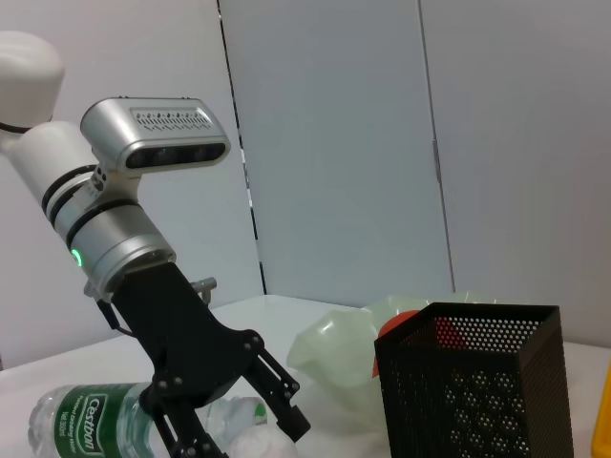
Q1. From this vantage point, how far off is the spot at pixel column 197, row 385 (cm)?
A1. Roughly 30.3 cm.

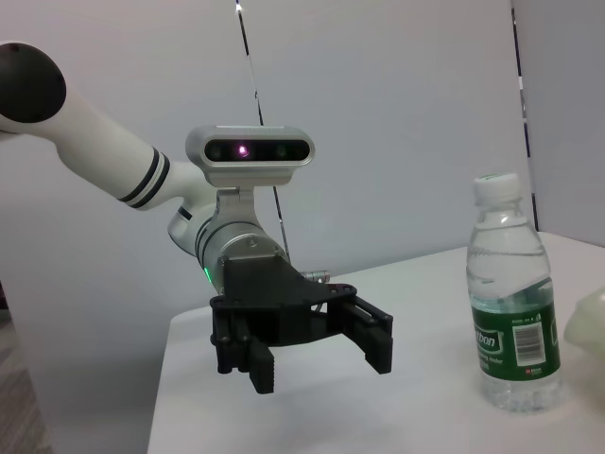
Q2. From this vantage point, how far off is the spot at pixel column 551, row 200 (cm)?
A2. Roughly 87.7 cm.

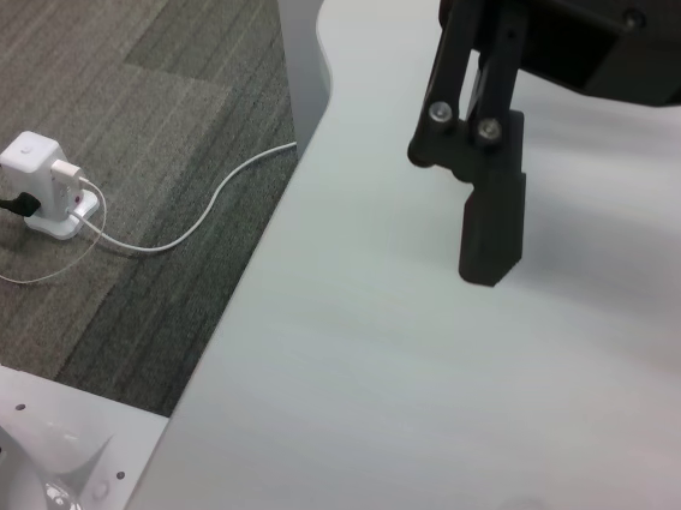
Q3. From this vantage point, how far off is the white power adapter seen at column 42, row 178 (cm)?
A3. Roughly 110.2 cm.

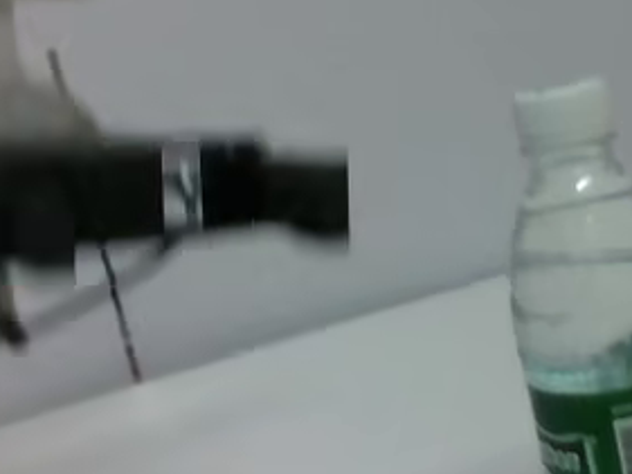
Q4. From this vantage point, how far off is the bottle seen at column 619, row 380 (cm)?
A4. Roughly 43.0 cm.

